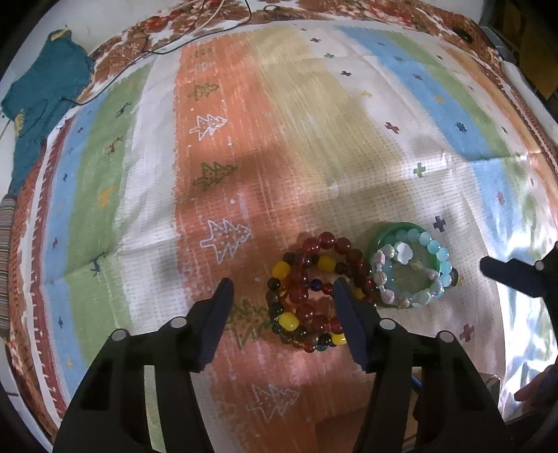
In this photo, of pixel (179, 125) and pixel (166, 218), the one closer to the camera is pixel (166, 218).
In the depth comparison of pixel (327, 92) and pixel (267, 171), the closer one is pixel (267, 171).
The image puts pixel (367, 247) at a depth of 16 centimeters.
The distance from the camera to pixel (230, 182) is 18 centimeters.
